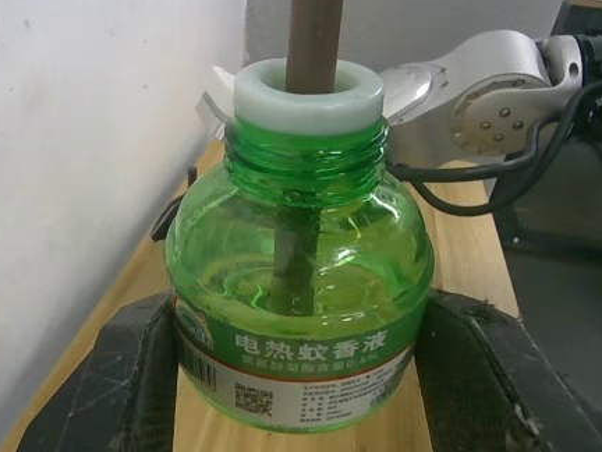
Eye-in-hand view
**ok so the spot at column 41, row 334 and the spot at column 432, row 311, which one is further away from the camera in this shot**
the spot at column 41, row 334

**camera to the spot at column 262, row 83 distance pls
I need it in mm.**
76 mm

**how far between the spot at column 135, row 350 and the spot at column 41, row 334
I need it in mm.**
262 mm

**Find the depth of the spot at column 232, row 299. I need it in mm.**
78 mm

